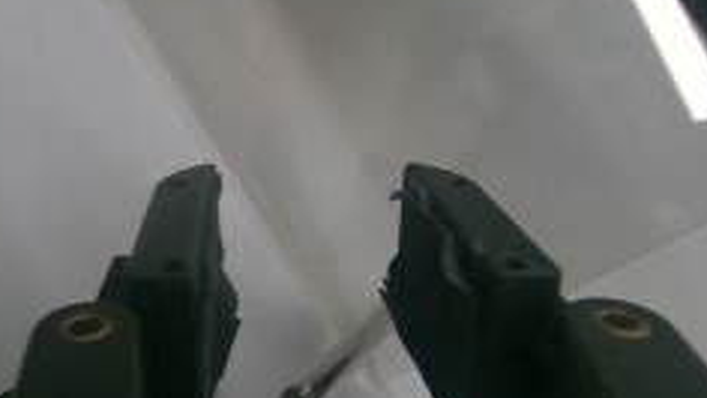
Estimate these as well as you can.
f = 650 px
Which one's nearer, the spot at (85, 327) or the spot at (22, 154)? the spot at (85, 327)
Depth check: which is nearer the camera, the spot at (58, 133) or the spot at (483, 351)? the spot at (483, 351)
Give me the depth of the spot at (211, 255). about 8.5 centimeters
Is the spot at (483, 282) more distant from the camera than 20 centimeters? nope
